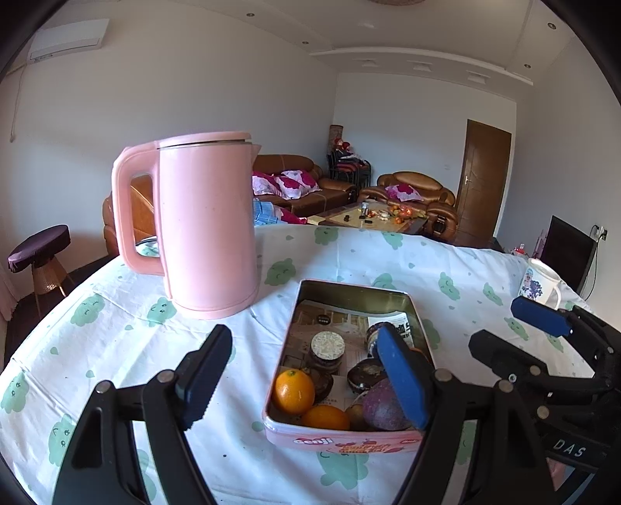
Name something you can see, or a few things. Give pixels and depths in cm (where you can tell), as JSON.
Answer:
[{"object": "white printed mug", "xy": [540, 284]}, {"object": "purple fruit", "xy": [382, 406], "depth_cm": 13.9}, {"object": "tall pink kettle", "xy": [206, 225], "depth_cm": 24.5}, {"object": "pink tin", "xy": [349, 289], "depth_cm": 31.0}]

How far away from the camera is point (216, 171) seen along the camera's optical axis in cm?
22.5

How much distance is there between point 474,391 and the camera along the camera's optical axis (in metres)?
0.06

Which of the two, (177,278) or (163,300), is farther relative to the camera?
(163,300)

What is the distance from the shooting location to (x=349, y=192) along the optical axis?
3405 mm

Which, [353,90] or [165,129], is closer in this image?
[165,129]

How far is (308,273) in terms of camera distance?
0.40m

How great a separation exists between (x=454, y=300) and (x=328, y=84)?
4714mm

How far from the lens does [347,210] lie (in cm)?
209.1

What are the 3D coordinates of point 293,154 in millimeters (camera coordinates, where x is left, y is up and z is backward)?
(160, 1651, -3261)

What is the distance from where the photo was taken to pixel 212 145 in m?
0.21

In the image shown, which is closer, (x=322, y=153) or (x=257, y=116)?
(x=257, y=116)

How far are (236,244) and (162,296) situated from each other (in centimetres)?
16.0

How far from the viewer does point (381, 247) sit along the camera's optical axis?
432mm

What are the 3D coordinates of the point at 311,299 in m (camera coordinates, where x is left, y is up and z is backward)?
(-0.011, -0.046, -0.325)

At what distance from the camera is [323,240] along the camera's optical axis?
43.1 centimetres

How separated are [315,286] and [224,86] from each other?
9.502 ft

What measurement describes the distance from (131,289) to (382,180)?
4.04 metres
